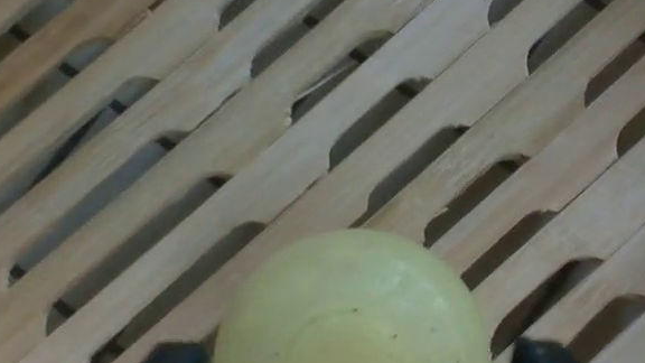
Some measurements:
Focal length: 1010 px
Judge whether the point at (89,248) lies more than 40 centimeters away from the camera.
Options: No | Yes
No
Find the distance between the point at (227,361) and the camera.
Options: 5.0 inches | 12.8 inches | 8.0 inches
8.0 inches
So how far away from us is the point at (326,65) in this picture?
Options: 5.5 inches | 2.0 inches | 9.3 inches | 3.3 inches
9.3 inches
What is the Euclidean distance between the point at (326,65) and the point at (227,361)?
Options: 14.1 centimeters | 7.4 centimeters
7.4 centimeters
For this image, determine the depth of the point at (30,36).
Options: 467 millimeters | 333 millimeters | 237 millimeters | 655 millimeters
237 millimeters
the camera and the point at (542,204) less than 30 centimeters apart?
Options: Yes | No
Yes
